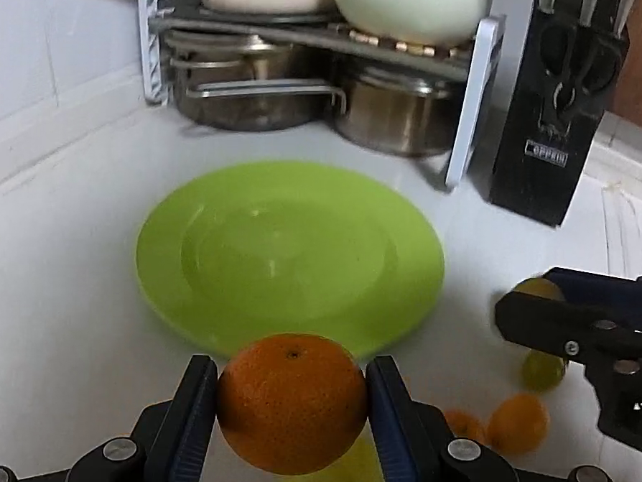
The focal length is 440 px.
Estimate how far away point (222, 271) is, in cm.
30.6
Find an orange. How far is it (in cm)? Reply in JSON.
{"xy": [294, 394], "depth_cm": 10.4}
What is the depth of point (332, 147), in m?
0.473
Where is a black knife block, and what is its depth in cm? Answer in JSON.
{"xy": [569, 66], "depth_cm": 28.2}
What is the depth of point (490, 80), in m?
0.392
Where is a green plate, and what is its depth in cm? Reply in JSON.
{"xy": [253, 251], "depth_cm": 32.6}
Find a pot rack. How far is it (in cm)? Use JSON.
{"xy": [166, 4], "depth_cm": 46.8}
